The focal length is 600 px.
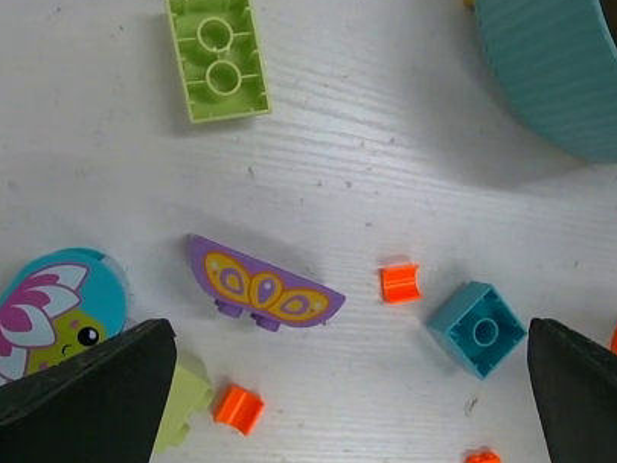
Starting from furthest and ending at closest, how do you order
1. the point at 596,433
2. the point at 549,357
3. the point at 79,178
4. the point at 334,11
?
the point at 334,11, the point at 79,178, the point at 549,357, the point at 596,433

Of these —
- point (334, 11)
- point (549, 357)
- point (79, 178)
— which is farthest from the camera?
point (334, 11)

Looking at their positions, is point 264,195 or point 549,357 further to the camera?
point 264,195

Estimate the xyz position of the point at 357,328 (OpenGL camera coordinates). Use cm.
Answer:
(2.3, -4.5, -27.2)

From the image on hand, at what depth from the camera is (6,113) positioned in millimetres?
238

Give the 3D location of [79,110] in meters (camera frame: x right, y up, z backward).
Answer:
(-0.088, 0.047, -0.243)

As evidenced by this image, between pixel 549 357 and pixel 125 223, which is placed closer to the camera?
pixel 549 357

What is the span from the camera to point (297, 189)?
0.867 feet

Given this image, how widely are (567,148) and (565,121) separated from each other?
0.098 ft

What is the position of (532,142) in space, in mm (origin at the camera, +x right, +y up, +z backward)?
(112, 45, -291)

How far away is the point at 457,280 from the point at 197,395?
0.436 ft

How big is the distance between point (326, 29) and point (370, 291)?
0.118 metres

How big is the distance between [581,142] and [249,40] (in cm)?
14.4

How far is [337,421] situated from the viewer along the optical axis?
271 mm

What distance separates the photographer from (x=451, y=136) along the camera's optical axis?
28.1 cm

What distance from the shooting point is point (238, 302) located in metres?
0.228

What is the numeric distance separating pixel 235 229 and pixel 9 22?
11.3 centimetres

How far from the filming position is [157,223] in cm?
25.1

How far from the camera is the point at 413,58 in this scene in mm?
275

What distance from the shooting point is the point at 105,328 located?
0.713ft

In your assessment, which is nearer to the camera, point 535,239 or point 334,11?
point 334,11

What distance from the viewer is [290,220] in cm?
26.4
